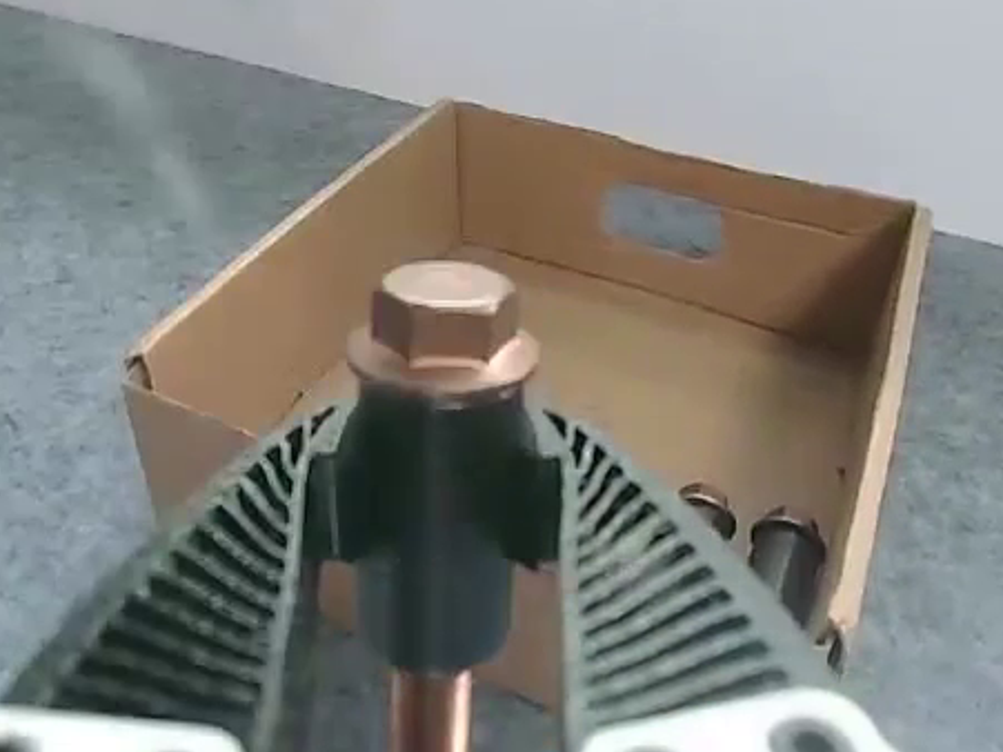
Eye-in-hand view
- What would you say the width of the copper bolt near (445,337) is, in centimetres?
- 1.7 cm
